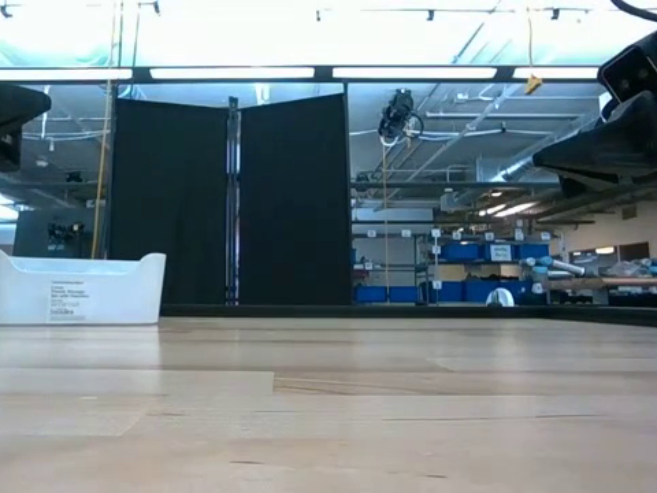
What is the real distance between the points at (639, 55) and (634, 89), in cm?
3.0
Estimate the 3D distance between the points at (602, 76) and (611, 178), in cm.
9.6
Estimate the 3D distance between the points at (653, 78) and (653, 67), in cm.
0.9
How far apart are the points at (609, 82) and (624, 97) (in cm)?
1.8
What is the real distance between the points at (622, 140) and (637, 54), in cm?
7.5
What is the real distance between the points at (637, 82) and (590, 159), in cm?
9.0
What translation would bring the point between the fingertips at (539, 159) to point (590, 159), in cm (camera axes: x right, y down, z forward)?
2.9, 0.3, -1.7
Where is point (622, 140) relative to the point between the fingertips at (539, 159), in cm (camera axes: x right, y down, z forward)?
5.3, -1.1, -1.7
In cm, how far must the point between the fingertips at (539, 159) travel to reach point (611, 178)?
6.6
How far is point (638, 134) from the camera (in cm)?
33.8
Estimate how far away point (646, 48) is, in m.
0.345
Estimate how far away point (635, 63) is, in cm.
35.9
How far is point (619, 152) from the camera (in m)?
0.339
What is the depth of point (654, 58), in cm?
34.4
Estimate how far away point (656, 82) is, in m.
0.352
